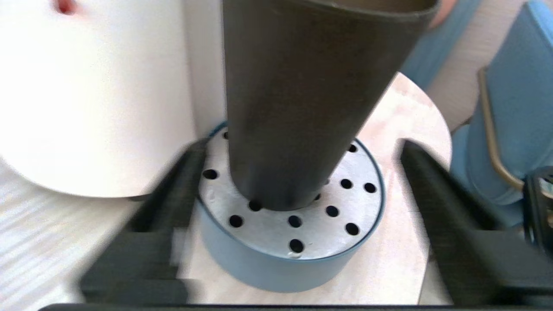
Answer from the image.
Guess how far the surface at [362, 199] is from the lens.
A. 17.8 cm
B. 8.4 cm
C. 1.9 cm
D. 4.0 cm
A. 17.8 cm
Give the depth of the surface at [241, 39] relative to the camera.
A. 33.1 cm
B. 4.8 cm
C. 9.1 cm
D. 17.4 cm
C. 9.1 cm
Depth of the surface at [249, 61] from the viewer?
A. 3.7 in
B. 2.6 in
A. 3.7 in
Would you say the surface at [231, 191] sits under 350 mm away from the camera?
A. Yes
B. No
A. Yes
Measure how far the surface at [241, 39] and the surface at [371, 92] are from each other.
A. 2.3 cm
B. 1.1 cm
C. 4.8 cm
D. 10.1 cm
C. 4.8 cm
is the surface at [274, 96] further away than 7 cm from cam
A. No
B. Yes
B. Yes
